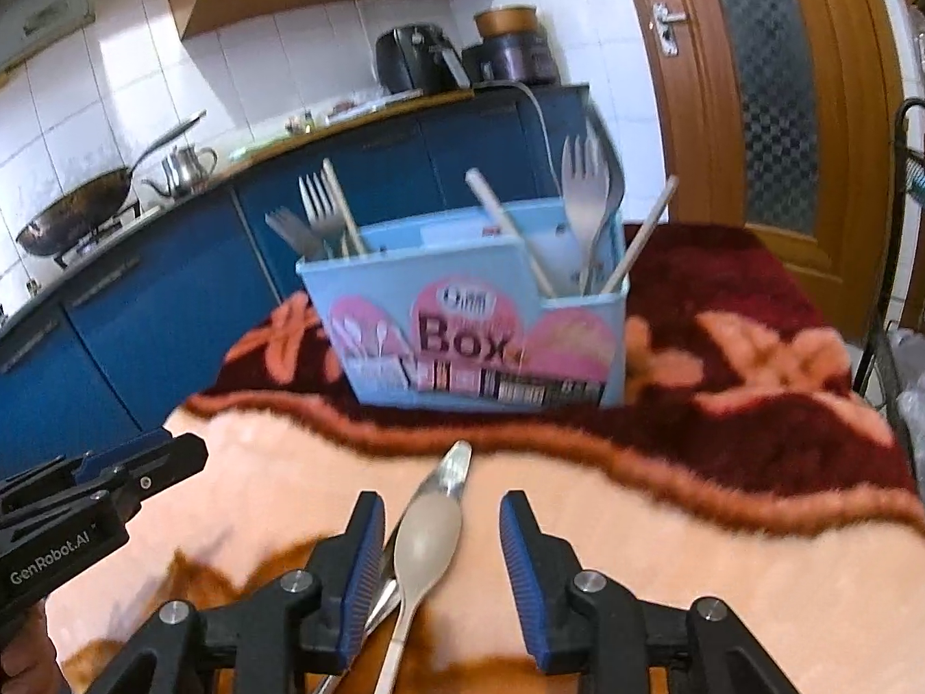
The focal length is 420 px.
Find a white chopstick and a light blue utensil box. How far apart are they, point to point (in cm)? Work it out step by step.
White chopstick: pixel (473, 178), depth: about 22.5 cm
Light blue utensil box: pixel (439, 318), depth: about 22.4 cm
Difference in the image plane: about 8.9 cm
Depth difference = 22.5 - 22.4 = 0.1 cm
Straight-line distance = sqrt(difference in the image plane^2 + depth difference^2) = sqrt(8.9^2 + 0.1^2) = 8.9 cm
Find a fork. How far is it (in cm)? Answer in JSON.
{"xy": [584, 172], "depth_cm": 20.1}
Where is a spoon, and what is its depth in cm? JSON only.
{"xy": [428, 537], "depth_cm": 18.8}
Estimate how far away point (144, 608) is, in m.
0.189
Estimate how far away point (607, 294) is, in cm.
19.3
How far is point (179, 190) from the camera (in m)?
0.870
